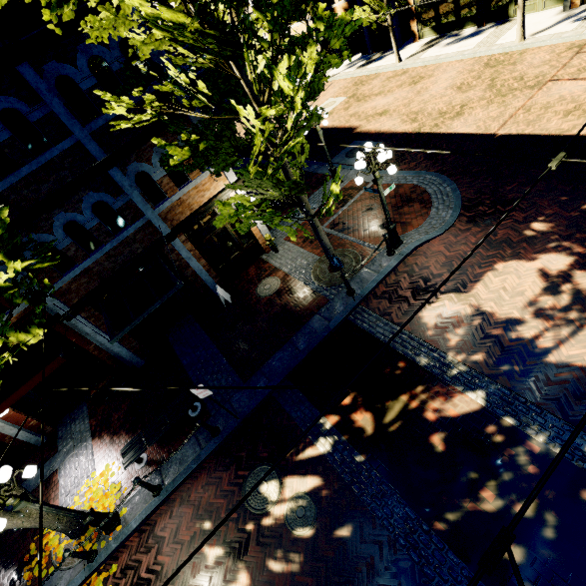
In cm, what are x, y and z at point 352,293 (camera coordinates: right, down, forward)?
(189, 1, 1009)

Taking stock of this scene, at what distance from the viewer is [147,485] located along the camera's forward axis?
8.24 m

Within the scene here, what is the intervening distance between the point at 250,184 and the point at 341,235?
16.5ft

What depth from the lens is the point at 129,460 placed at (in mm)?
8855

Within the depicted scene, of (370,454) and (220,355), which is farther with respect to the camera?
(220,355)

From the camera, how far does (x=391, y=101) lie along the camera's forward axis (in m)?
19.1

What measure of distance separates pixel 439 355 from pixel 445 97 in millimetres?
15329

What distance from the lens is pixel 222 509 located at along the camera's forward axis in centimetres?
769

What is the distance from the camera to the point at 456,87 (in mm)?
16779

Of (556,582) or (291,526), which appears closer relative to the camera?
(556,582)

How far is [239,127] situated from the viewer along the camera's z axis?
99.1 feet

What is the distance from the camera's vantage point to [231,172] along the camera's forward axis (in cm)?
1124

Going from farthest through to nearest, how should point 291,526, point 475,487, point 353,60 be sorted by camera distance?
1. point 353,60
2. point 291,526
3. point 475,487

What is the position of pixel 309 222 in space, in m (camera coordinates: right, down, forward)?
(0.53, -2.21, 9.84)

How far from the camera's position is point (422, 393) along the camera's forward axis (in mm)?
7475

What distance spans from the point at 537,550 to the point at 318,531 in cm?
370

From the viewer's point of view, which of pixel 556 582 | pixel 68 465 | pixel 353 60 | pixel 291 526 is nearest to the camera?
pixel 556 582

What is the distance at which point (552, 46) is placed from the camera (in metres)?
15.4

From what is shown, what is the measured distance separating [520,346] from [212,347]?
29.3 feet

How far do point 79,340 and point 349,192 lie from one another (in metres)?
12.2

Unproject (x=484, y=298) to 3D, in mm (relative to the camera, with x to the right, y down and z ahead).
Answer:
(4973, 140, 8337)

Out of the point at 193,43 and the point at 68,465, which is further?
the point at 68,465

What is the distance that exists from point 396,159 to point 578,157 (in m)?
6.46
